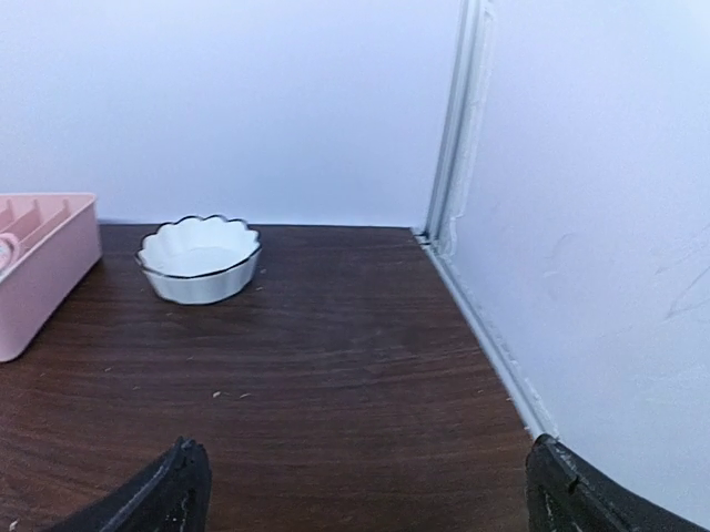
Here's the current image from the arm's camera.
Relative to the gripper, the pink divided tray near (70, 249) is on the left.
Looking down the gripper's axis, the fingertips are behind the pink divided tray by 0.260 m.
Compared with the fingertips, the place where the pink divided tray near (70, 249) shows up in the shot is higher.
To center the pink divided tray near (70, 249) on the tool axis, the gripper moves 0.338 m to the left and 0.037 m down.
